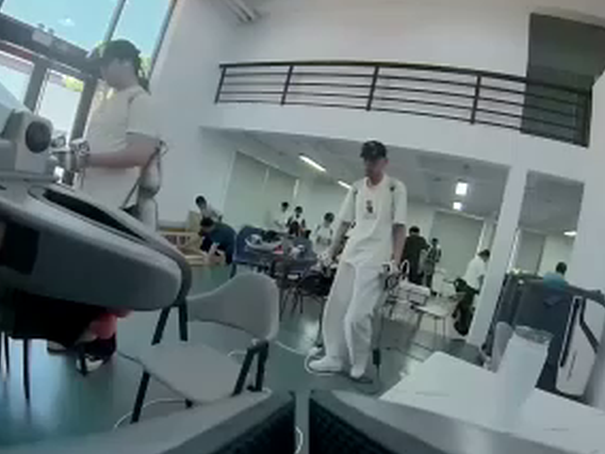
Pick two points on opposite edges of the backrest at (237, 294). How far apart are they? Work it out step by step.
True span ~ 25.3 cm
Edges: (229, 325), (243, 274)
Apparent span = sqrt((243 - 229)**2 + (325 - 274)**2) = 53 px
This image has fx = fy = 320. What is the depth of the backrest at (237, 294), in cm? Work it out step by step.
Depth = focal length * true span / apparent span = 320 * 25.3 / 53 = 152.8 cm
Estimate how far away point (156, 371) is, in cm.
112.5
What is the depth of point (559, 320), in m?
1.971
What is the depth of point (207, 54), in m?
5.063
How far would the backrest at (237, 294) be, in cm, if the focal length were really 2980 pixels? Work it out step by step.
Depth = focal length * true span / apparent span = 2980 * 25.3 / 53 = 1422.5 cm
